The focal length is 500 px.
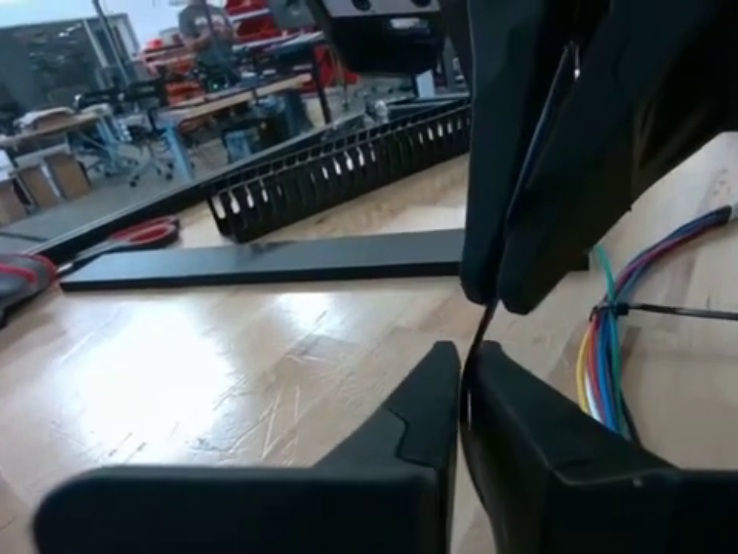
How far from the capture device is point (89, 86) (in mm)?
3984

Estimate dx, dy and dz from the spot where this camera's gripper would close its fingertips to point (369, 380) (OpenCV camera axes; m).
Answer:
(-0.019, 0.027, 0.121)

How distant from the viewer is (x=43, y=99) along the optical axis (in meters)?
3.980

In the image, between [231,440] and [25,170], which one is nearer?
[231,440]

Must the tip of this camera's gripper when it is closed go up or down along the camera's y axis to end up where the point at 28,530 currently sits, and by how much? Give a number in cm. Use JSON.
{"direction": "down", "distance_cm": 7.5}

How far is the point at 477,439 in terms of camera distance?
0.090m

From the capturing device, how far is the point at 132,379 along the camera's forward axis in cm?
27.7

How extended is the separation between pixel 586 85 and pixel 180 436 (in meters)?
0.213

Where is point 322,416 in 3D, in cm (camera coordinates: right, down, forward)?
(-2.0, 6.0, 21.5)

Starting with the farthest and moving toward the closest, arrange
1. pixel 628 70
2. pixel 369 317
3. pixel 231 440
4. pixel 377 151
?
1. pixel 377 151
2. pixel 369 317
3. pixel 231 440
4. pixel 628 70

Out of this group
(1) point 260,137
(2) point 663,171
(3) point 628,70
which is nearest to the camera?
(3) point 628,70

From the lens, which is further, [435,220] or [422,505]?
[435,220]

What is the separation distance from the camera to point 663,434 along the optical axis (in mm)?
165

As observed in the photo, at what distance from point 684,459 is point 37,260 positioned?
46.1cm

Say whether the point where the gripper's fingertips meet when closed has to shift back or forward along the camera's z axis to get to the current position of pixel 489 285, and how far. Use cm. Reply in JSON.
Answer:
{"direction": "back", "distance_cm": 2.3}

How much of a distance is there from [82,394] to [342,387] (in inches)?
5.75

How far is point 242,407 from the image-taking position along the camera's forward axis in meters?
0.233

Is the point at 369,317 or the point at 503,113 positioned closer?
the point at 503,113

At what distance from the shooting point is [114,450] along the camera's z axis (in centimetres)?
22.7

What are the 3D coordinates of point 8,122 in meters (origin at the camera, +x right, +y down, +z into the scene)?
(-2.692, -1.159, 3.960)

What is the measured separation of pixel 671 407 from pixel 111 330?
32.2cm

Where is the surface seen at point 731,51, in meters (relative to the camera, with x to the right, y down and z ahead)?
(0.074, -0.046, 0.095)

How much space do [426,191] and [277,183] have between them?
0.433 feet

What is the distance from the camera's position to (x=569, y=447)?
0.060 meters

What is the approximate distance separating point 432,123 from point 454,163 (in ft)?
0.156

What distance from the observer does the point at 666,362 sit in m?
0.195

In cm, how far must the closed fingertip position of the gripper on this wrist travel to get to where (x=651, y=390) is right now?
12.1
